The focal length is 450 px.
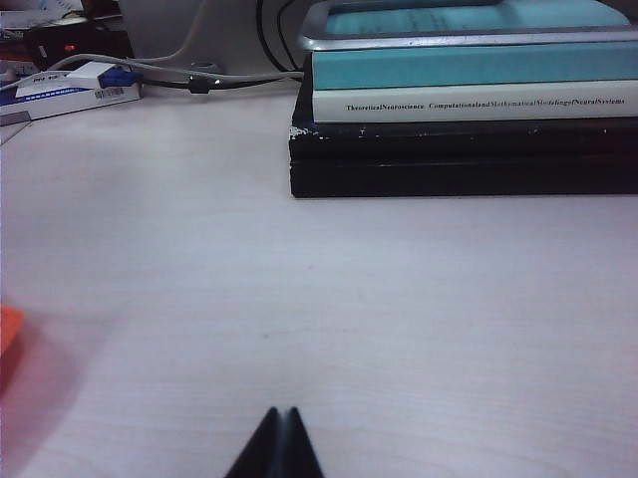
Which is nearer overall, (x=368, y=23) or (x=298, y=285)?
(x=298, y=285)

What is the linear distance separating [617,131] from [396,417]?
0.269 metres

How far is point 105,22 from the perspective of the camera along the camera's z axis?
596 millimetres

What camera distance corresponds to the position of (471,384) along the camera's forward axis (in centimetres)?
22.2

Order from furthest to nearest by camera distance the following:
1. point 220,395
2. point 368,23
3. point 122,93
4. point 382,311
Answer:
1. point 122,93
2. point 368,23
3. point 382,311
4. point 220,395

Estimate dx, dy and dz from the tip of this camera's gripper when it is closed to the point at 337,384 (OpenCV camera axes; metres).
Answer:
(0.015, 0.036, 0.130)

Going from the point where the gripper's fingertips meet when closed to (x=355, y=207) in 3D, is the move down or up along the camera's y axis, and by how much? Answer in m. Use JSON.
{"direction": "up", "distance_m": 0.060}

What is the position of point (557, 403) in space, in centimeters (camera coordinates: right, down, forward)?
(10.8, 7.7, 21.2)

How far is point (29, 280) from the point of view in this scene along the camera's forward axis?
302mm

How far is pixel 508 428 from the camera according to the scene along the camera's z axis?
0.204 meters

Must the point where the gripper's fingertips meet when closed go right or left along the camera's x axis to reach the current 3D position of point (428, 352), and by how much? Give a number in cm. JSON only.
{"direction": "right", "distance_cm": 6.3}

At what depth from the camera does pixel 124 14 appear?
545 millimetres

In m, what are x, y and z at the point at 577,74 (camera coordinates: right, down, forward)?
(0.189, -0.122, 0.340)

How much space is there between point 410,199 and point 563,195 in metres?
0.116

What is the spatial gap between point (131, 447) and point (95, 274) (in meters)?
0.137

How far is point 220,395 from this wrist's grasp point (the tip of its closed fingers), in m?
0.142

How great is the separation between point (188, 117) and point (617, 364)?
455 millimetres

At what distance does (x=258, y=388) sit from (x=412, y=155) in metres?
0.210

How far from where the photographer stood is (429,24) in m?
0.380

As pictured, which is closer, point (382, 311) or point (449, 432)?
point (449, 432)

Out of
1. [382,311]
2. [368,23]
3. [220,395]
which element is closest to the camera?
[220,395]

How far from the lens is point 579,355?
233 millimetres

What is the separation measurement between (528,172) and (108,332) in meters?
0.307

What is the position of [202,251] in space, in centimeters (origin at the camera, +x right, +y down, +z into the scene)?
(-8.5, 1.0, 31.6)

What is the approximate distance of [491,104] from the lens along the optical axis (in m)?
0.346

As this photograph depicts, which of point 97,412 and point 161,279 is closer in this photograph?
point 97,412

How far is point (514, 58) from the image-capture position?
1.115 feet
